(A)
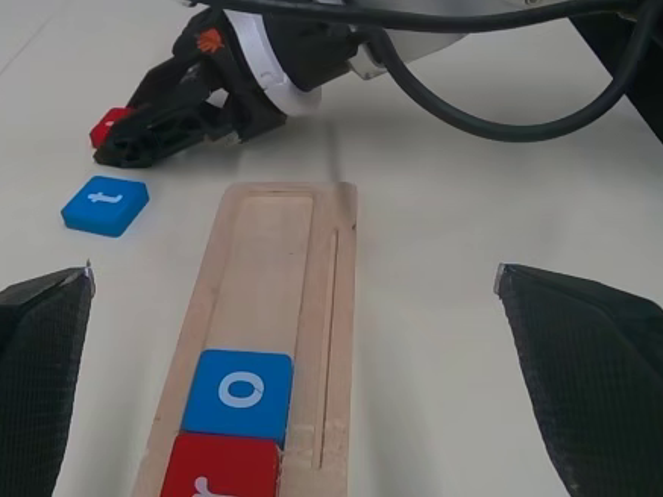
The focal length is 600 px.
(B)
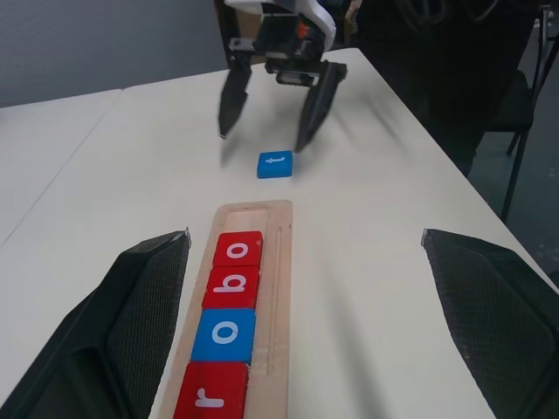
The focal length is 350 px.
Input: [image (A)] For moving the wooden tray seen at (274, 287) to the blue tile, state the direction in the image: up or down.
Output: down
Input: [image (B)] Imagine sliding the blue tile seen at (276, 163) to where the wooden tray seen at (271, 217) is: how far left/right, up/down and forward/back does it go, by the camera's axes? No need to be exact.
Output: left: 0 centimetres / down: 5 centimetres / back: 5 centimetres
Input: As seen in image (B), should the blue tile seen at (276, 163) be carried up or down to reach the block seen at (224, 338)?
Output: down
